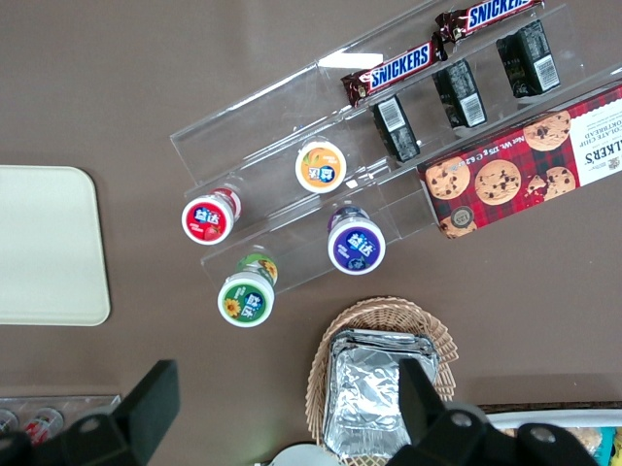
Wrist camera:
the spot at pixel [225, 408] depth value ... 66.7 centimeters
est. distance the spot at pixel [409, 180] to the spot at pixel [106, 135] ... 44.1 centimeters
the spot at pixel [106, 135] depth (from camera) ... 56.0 centimeters
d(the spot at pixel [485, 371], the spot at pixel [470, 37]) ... 51.7 centimeters
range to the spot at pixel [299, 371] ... 65.0 centimeters
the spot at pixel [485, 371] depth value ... 65.5 centimeters
